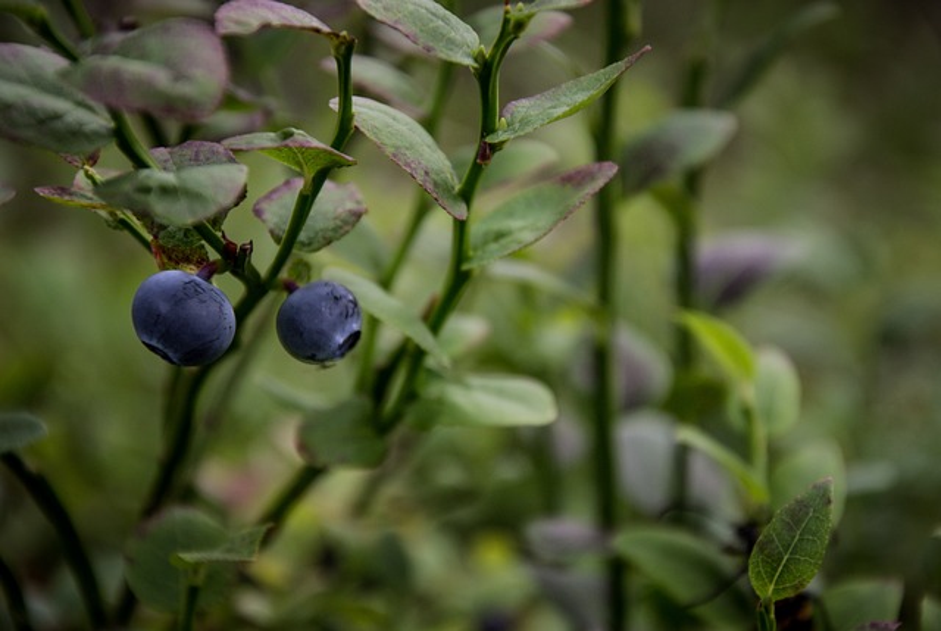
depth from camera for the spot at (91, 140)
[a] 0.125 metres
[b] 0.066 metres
[a] 0.125 metres

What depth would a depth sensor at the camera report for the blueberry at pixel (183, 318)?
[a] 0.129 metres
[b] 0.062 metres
[a] 0.129 metres

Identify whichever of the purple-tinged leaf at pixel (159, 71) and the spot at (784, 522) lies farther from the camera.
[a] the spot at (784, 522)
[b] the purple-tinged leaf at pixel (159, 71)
[a] the spot at (784, 522)

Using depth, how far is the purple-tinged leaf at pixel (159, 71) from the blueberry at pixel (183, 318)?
0.022 metres.

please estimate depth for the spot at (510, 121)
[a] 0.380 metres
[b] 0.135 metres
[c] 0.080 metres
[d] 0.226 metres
[b] 0.135 metres

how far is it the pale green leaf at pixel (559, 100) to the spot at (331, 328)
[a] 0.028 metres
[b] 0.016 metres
[a] 0.028 metres

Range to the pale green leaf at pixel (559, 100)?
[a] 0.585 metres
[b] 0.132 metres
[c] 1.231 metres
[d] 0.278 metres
[b] 0.132 metres

